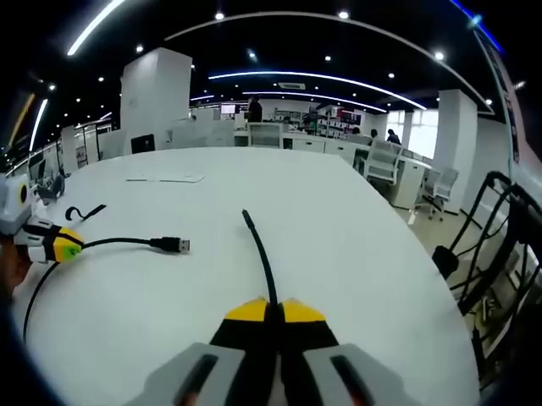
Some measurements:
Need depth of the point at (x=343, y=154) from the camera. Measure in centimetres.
It's about 198.7 centimetres away.

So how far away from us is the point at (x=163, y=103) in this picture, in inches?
81.6 inches from the camera.

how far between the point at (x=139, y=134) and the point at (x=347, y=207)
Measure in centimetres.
Around 322.7 centimetres, point to point.

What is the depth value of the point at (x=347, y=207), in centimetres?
30.4 centimetres or so.

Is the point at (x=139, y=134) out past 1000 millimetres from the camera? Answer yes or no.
yes

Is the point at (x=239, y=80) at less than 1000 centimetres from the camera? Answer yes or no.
yes

